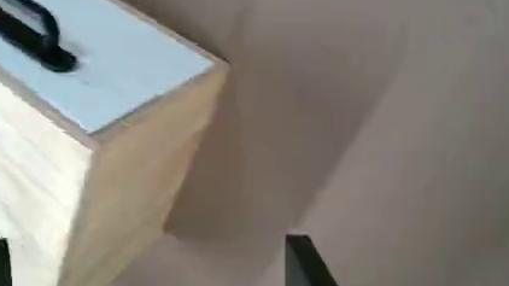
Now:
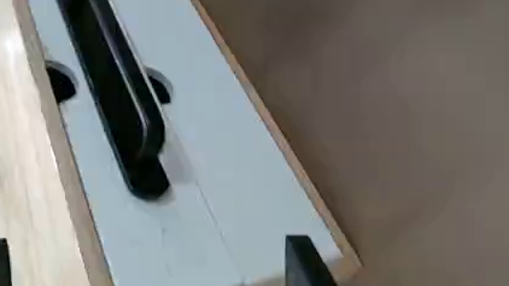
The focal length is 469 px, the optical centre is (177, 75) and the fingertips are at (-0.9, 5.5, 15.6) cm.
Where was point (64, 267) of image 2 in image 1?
[28, 133]
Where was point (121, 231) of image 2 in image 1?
[59, 92]
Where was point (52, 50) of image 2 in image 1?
out of view
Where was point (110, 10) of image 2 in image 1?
out of view
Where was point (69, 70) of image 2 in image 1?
out of view
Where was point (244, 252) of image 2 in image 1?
[148, 79]
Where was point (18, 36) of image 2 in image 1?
out of view
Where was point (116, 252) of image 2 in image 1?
[62, 104]
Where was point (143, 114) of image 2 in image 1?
[35, 20]
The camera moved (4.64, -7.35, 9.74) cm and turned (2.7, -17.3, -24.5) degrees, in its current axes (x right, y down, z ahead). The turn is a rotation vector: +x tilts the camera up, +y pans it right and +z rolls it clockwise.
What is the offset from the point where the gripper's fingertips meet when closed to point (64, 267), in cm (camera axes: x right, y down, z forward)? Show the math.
Match in image 1: (28, 133)
Lens distortion: small
Without the rotation = (28, 133) rotated by (-2.7, 17.3, 24.5) degrees = (156, 117)
Parallax in y = 117 - 267 = -150 px
Pixels from centre = 117 - 75 = 42 px
Depth = (focal length * move down - pixels from centre * move ahead) / parallax = (469 * (-7.35) - 42 * 9.74) / (-150) = (-3447.15 - 409.08) / (-150) = -3856.23 / (-150) = 25.7 cm
Right of the camera = (x - centre x) * depth / focal length = (64 - 177) * 25.7 / 469 = -6.2 cm
Down from the camera = (y - centre y) * depth / focal length = (267 - 75) * 25.7 / 469 = 10.5 cm
Offset = (right, down, depth) - fingertips = (-6.2, 10.5, 25.7) - (-0.9, 5.5, 15.6) = (-5.3, 5.0, 10.1) cm
Between the fingers? no
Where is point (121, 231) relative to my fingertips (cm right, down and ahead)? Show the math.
Match in image 1: (59, 92)
Lens distortion: small
Without the rotation = (59, 92) rotated by (-2.7, 17.3, 24.5) degrees = (198, 93)
Parallax in y = 93 - 231 = -138 px
Pixels from centre = 93 - 75 = 18 px
Depth = (focal length * move down - pixels from centre * move ahead) / parallax = (469 * (-7.35) - 18 * 9.74) / (-138) = (-3447.15 - 175.32) / (-138) = -3622.47 / (-138) = 26.2 cm
Right of the camera = (x - centre x) * depth / focal length = (121 - 177) * 26.2 / 469 = -3.1 cm
Down from the camera = (y - centre y) * depth / focal length = (231 - 75) * 26.2 / 469 = 8.7 cm
Offset = (right, down, depth) - fingertips = (-3.1, 8.7, 26.2) - (-0.9, 5.5, 15.6) = (-2.2, 3.2, 10.6) cm
Between the fingers? no
